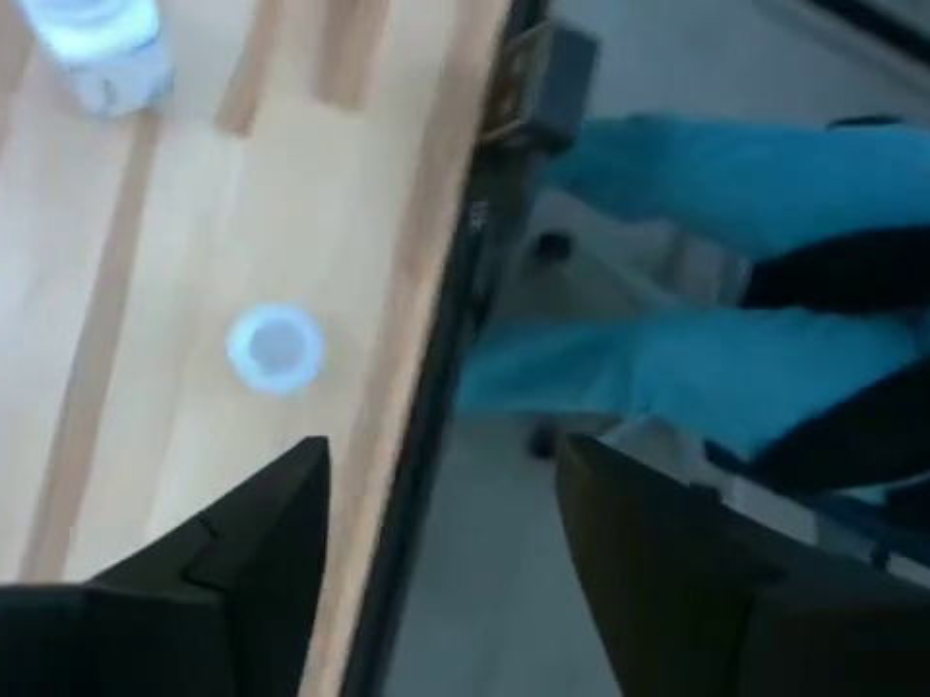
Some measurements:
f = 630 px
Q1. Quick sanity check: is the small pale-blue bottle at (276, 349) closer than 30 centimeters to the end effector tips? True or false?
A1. True.

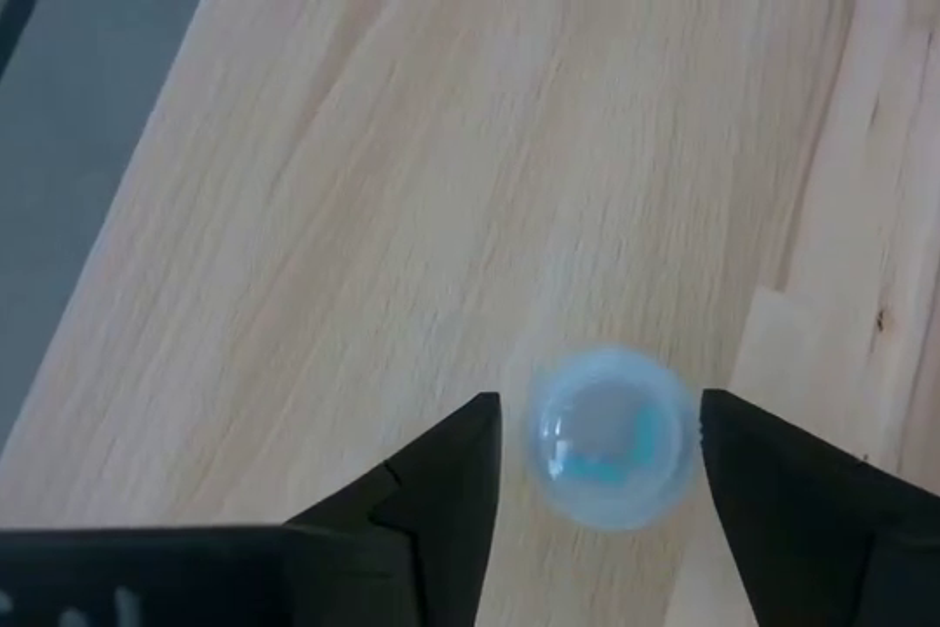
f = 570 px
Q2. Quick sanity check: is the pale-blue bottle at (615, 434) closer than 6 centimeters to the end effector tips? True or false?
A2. True.

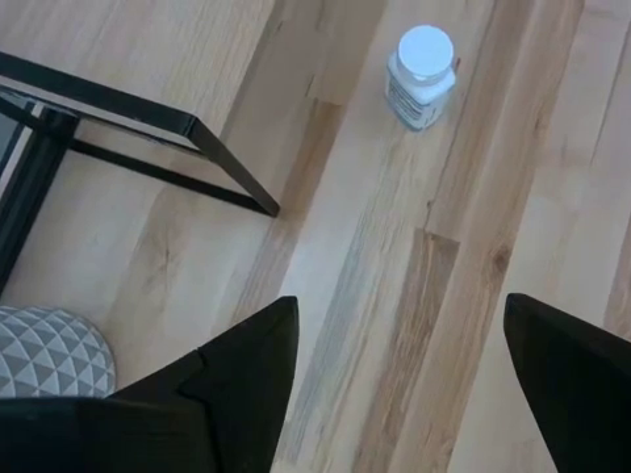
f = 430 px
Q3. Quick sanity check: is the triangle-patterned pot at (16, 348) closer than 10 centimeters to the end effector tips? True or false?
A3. False.

